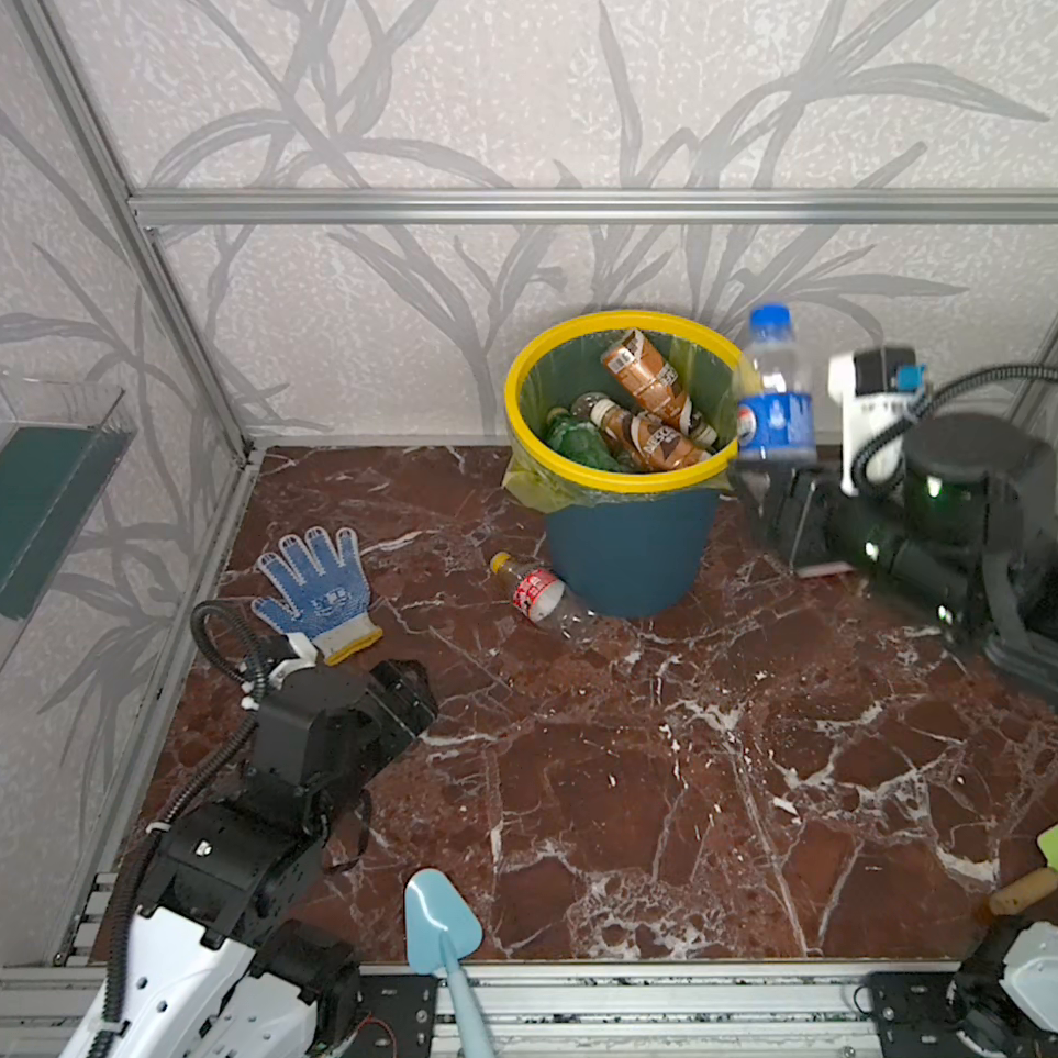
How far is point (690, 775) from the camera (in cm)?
91.0
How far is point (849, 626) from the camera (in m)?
1.035
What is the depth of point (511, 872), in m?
0.839
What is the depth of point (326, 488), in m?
1.193
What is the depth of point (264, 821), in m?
0.535
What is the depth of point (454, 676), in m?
0.989
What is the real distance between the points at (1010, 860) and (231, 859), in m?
0.765
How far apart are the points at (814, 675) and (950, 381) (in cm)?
56.6
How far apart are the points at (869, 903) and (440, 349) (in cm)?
87.6
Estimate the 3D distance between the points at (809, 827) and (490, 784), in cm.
35.0
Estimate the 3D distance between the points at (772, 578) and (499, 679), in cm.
38.7
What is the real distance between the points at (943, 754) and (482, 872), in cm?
53.2
